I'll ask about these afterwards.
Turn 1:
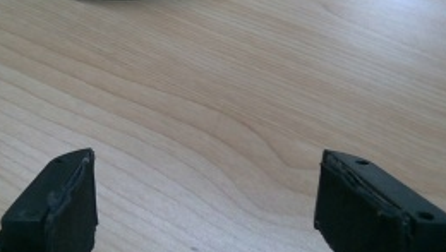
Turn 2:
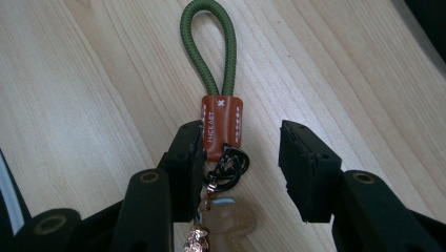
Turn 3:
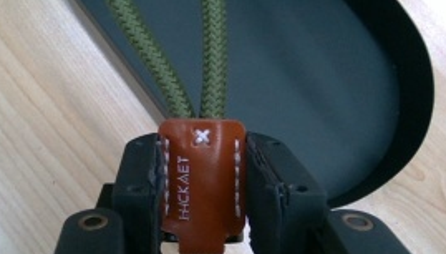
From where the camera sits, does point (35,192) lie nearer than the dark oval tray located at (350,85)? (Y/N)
Y
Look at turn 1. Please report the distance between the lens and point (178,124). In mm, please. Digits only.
182
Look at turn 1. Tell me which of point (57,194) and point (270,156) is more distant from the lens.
point (270,156)
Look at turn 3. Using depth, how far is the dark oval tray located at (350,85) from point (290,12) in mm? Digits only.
64
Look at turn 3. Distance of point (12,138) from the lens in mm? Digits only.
215
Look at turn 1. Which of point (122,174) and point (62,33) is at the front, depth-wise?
point (122,174)
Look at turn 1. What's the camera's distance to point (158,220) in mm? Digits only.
155
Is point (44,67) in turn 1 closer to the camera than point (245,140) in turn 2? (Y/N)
N
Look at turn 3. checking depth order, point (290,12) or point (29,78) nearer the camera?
point (29,78)
